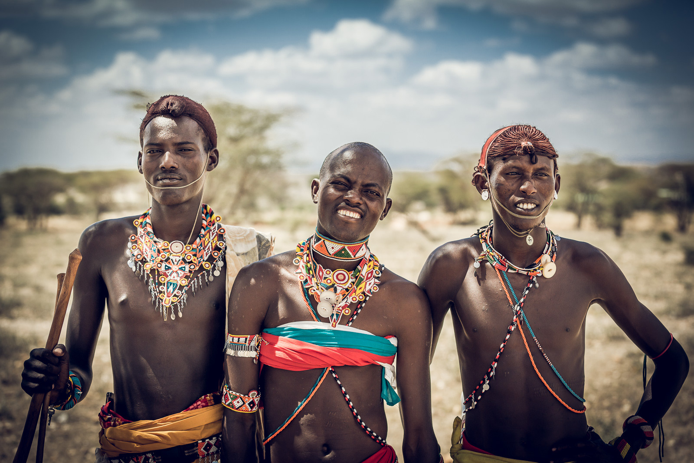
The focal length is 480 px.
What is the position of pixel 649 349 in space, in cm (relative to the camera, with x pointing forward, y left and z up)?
(264, -168, -66)

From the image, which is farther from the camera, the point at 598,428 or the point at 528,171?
the point at 598,428

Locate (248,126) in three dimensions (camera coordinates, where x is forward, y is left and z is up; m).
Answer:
(22.20, 4.58, 4.90)

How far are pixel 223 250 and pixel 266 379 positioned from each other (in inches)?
32.3

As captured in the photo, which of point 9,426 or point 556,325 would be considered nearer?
point 556,325

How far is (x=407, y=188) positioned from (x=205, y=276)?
22.9 m

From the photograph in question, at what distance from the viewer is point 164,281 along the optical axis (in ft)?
8.52

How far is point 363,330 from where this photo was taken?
2.35 meters

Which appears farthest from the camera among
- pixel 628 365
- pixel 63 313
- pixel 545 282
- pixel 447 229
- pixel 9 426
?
pixel 447 229

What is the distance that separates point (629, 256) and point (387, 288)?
15798mm

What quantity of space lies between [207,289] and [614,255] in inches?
624

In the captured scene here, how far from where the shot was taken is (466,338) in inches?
104

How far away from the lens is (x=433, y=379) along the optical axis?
20.7ft

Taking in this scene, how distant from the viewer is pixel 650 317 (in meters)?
2.62

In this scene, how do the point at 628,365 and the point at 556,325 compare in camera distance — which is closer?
the point at 556,325

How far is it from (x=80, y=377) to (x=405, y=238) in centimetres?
1718

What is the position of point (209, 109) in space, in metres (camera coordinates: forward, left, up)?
(20.88, 6.04, 5.35)

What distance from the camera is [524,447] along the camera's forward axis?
99.4 inches

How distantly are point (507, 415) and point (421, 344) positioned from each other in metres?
0.65

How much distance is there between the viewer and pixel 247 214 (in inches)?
964

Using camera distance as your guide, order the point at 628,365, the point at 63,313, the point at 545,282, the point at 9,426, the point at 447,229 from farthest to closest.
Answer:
1. the point at 447,229
2. the point at 628,365
3. the point at 9,426
4. the point at 545,282
5. the point at 63,313

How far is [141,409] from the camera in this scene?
2.54m

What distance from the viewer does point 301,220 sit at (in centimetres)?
2219
